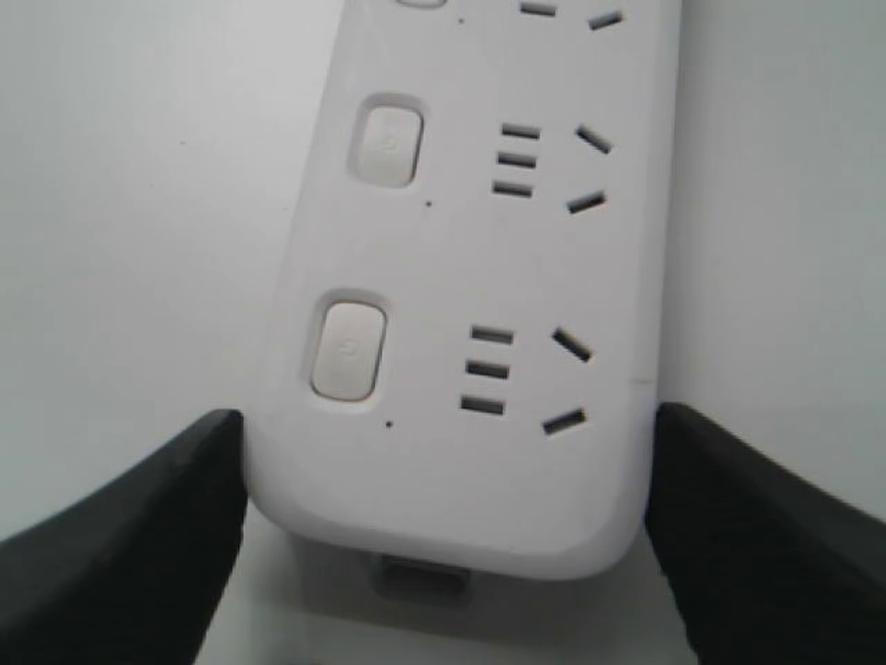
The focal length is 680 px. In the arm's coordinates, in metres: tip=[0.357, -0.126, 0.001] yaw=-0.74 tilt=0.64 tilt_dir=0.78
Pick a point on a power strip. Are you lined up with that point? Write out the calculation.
Power strip: at (458, 347)
Going straight down, the gripper lands at: (443, 486)
Offset right in the image ≈ 0.001 m
Offset up in the image ≈ 0.023 m
Image right, in the arm's axes = (cos(yaw), sin(yaw)) = (cos(-0.74), sin(-0.74)) = (0.738, -0.674)
Image up, in the arm's axes = (-sin(yaw), cos(yaw)) = (0.674, 0.738)
Move = offset right × image right + offset up × image up = 0.001 × (0.738, -0.674) + 0.023 × (0.674, 0.738) = (0.016, 0.016) m
Target = tip + move = (0.357, -0.126) + (0.016, 0.016) = (0.373, -0.110) m
Distance to move = √(0.016² + 0.016²) = 0.023 m
Lined up (within 0.02 m)? 0.023 ≥ 0.02, so no
